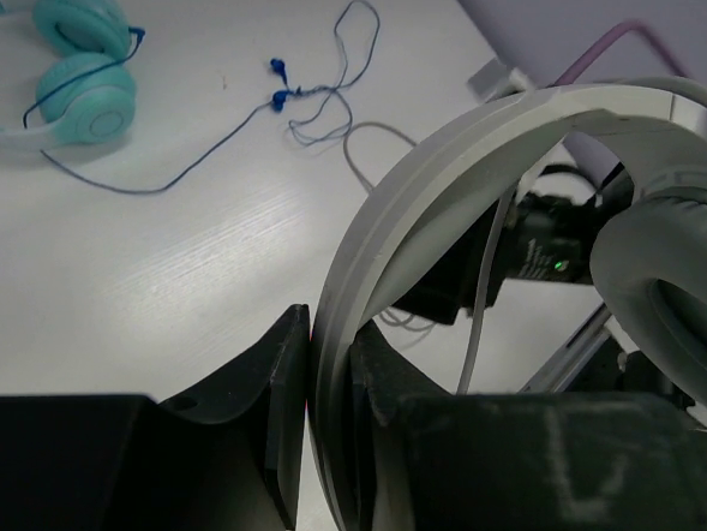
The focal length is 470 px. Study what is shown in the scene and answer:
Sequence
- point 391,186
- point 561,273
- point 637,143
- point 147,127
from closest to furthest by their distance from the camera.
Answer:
point 391,186 < point 637,143 < point 561,273 < point 147,127

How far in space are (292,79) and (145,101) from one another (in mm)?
181

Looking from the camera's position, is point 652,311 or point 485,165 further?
point 652,311

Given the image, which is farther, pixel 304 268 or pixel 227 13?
pixel 227 13

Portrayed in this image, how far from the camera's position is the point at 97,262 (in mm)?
440

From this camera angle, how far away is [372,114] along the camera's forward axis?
0.627 metres

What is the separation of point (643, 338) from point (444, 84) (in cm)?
59.5

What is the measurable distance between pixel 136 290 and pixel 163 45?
29.5 cm

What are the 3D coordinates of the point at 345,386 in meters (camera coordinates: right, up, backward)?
(-0.002, -0.029, -0.114)

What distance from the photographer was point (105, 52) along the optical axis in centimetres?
46.8

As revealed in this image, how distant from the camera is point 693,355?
0.173m

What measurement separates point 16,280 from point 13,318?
0.035 m

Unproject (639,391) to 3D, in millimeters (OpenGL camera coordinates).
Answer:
(301, -132, -494)

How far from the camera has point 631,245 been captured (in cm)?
16.7

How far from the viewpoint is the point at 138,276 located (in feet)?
1.480

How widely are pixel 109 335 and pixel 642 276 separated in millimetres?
421

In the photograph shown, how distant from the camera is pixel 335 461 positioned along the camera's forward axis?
0.380ft

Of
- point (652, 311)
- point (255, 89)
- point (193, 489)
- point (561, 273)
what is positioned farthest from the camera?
point (255, 89)

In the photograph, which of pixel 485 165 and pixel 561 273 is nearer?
pixel 485 165

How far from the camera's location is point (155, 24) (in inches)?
21.36

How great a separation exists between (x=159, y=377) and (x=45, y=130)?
0.810ft

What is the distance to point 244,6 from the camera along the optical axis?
602 mm

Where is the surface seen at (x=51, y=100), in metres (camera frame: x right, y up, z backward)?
(-0.270, 0.147, -0.410)
